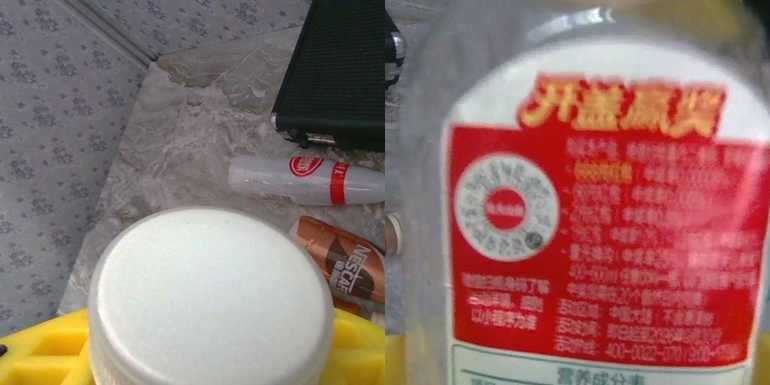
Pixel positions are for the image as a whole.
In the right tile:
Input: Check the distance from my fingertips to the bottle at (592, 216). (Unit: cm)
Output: 4.8 cm.
